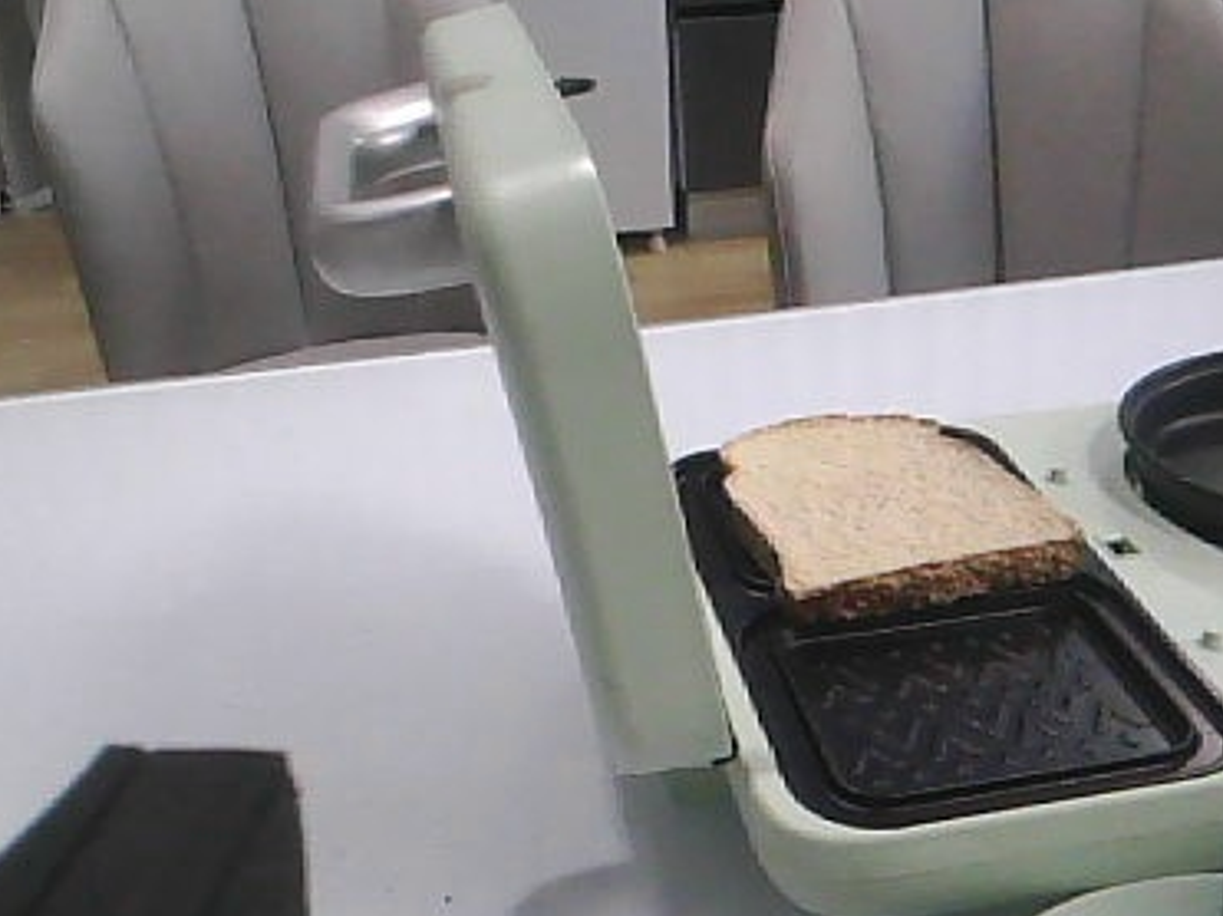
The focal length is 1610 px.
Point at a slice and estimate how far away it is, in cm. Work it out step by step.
Location: (875, 512)
Opposite edges: (742, 530), (1032, 489)
Size in the image = √((1032 − 742)² + (530 − 489)²) = 293 px
Physical size ≈ 10.6 cm
Distance from the camera = focal length × physical size ÷ size in the image = 1610 × 10.6 ÷ 293 = 58.2 cm
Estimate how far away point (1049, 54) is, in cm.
143.9
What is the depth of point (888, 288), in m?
1.436
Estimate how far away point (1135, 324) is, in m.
0.936
